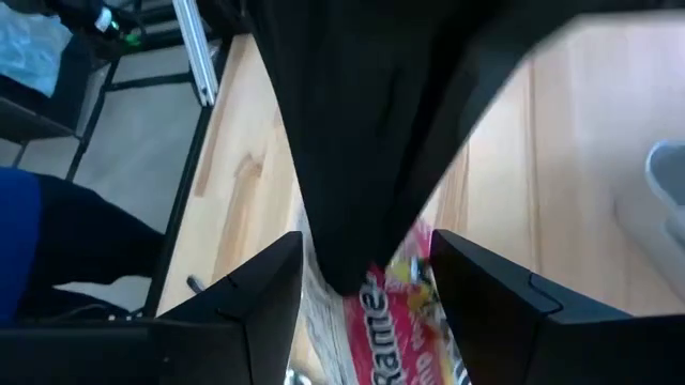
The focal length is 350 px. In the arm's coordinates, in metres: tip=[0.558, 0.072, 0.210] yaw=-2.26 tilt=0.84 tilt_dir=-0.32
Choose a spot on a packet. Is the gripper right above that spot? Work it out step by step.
Packet: at (401, 305)
Spot straight below the gripper: (374, 250)
Gap right in the picture ≈ 0.011 m
Gap up in the picture ≈ -0.018 m
Picture right, in the arm's axes = (cos(yaw), sin(yaw)) = (cos(-2.26), sin(-2.26)) = (-0.636, -0.772)
Picture up, in the arm's axes = (-sin(yaw), cos(yaw)) = (0.772, -0.636)
Move = gap right * picture right + gap up * picture up = 0.011 * (-0.636, -0.772) + (-0.018) * (0.772, -0.636) = (-0.021, 0.003) m
New position = tip + move = (0.558, 0.072) + (-0.021, 0.003) = (0.537, 0.075) m
Length of the move = sqrt((-0.021)^2 + 0.003^2) = 0.021 m
Lined up (within 0.02 m)? 0.021 >= 0.02, so no
